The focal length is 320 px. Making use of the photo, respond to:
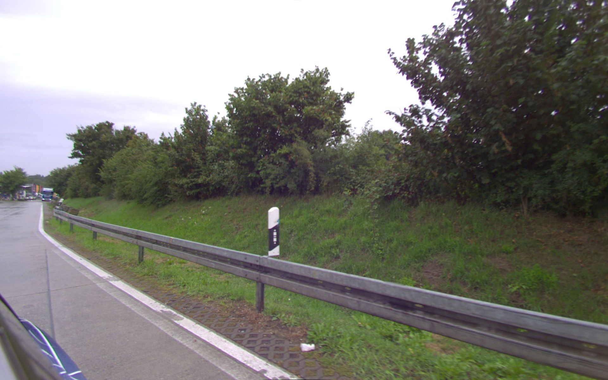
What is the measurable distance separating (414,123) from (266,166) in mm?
5130

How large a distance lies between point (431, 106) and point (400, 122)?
1.83 m

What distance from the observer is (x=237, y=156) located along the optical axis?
11172 mm

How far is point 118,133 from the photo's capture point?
36.5m

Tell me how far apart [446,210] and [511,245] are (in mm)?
1480

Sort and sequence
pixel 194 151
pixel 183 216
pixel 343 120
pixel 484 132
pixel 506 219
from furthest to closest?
pixel 194 151 > pixel 183 216 > pixel 343 120 > pixel 484 132 > pixel 506 219

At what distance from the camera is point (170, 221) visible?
1299 centimetres

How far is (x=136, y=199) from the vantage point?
65.7ft

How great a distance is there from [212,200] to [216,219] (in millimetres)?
2371

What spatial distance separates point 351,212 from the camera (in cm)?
758

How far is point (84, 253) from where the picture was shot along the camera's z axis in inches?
314

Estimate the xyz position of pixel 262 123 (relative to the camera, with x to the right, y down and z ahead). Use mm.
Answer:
(-1373, -2398, 11950)

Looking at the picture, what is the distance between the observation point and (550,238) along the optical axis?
492cm

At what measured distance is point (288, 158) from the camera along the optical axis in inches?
379

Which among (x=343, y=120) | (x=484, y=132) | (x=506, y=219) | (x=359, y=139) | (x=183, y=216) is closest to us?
(x=506, y=219)

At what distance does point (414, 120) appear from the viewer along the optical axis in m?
6.28

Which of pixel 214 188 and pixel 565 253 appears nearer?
pixel 565 253

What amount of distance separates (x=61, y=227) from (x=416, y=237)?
1484 cm

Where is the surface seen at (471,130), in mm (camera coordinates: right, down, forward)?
(3692, -1216, 6791)

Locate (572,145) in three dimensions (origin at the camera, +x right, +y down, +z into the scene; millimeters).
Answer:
(4248, -654, 4911)

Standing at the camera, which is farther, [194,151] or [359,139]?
[194,151]

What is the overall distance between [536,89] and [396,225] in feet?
10.7

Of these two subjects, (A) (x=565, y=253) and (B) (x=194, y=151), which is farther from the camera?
(B) (x=194, y=151)
